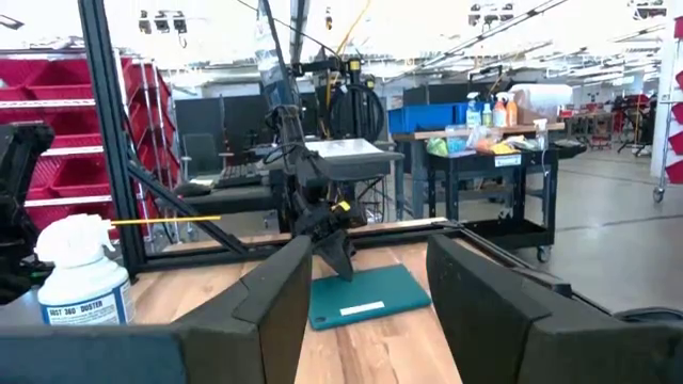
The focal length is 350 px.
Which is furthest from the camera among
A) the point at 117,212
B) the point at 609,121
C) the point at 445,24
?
the point at 609,121

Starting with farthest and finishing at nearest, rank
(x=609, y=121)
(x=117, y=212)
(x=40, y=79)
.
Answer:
(x=609, y=121) > (x=40, y=79) > (x=117, y=212)

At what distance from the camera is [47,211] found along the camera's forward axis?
93.77 inches

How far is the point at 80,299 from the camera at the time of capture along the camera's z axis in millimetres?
283

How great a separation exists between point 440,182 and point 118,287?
2.799m

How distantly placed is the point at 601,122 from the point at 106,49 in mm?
6165

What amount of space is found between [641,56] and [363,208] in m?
5.836

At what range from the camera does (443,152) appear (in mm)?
2516

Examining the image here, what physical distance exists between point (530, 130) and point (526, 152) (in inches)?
12.49

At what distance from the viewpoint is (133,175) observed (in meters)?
0.711

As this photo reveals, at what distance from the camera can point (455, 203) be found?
7.944 feet

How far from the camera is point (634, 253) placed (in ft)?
8.457

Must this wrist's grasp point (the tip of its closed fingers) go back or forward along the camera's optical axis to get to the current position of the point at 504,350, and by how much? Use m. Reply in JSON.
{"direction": "back", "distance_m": 0.043}

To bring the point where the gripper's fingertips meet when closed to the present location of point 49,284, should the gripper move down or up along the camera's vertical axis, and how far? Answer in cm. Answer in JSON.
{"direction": "down", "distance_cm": 5.8}

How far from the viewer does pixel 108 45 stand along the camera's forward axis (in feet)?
2.246

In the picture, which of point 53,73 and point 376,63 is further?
point 376,63

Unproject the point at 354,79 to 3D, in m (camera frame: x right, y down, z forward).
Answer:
(0.069, -0.511, 1.577)

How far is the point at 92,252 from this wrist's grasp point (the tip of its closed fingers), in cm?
29.5

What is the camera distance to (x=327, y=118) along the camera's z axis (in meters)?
1.616

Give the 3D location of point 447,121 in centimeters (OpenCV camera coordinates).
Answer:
(87.4, -57.3, 280.3)

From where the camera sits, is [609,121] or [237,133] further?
[609,121]

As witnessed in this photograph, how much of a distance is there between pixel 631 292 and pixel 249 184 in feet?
7.674

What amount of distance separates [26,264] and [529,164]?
2.650m

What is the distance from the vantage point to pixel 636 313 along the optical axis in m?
0.423

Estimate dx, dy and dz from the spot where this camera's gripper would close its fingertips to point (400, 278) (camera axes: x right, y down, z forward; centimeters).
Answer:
(9.8, 13.7, 51.0)

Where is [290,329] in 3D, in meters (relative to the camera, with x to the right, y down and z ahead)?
(-0.011, 0.031, 0.077)
